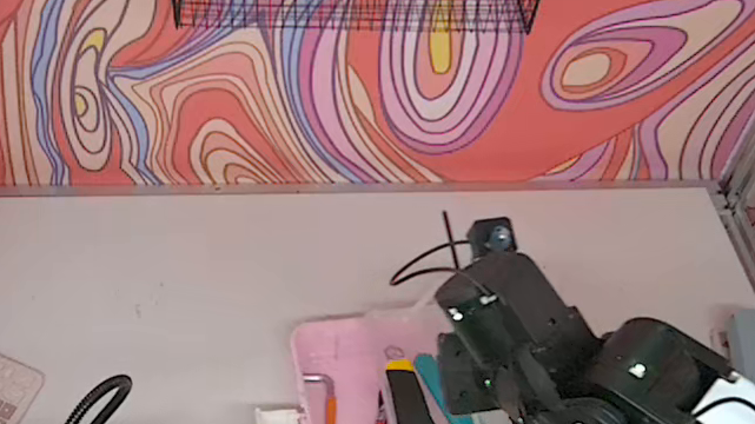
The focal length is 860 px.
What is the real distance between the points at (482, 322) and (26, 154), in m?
0.867
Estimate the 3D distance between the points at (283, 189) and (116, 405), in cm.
58.8
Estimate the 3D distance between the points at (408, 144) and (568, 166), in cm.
24.2
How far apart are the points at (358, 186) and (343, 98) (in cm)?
15.6
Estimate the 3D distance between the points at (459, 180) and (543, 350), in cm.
76.3
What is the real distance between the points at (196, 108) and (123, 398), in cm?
53.9
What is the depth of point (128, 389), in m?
0.748
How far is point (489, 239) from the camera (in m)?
0.660
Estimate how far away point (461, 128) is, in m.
1.216
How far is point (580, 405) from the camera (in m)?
0.509
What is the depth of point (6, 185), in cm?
127.8
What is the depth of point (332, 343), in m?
1.029
